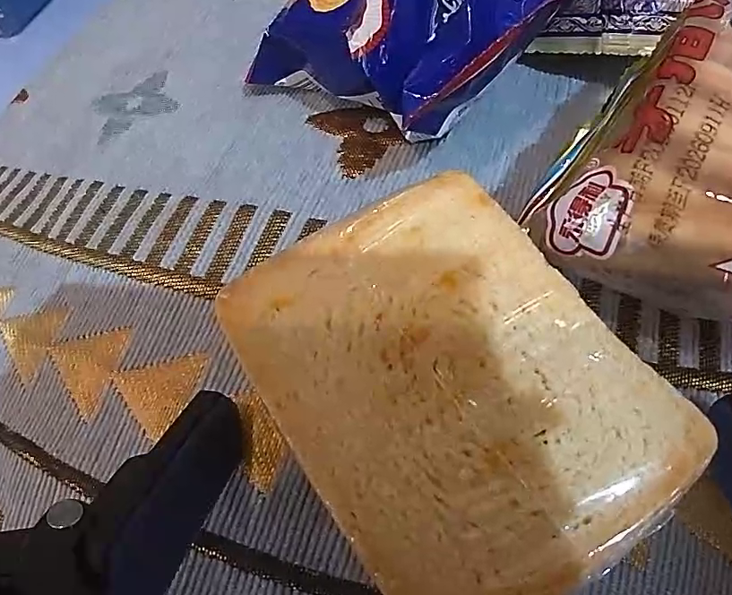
Work out how far the point at (342,65) is from the wrapped cake slab at pixel (465,411).
Options: 21.7 centimetres | 11.0 centimetres
11.0 centimetres
Say which is more distant from the camera: the point at (168,245) or the wrapped cake slab at pixel (465,411).
Options: the wrapped cake slab at pixel (465,411) | the point at (168,245)
the point at (168,245)
nearer the camera? the point at (589,501) or the point at (178,14)
Options: the point at (589,501) | the point at (178,14)
the point at (589,501)
